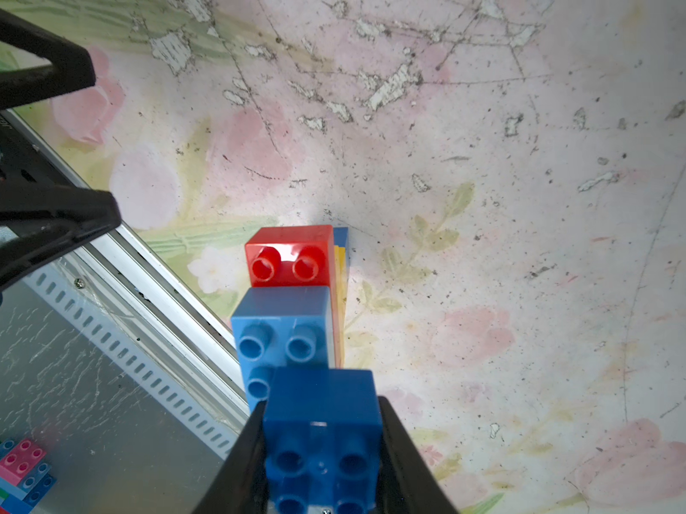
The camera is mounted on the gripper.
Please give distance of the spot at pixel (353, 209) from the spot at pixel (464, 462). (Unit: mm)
Straight line: 270mm.
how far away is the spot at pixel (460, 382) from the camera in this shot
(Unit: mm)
270mm.
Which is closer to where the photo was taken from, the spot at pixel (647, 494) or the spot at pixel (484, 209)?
the spot at pixel (484, 209)
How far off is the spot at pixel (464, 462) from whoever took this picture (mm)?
I'd say 307mm.
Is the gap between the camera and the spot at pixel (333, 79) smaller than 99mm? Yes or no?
No.
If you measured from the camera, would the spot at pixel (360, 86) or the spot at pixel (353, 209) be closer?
Looks like the spot at pixel (360, 86).
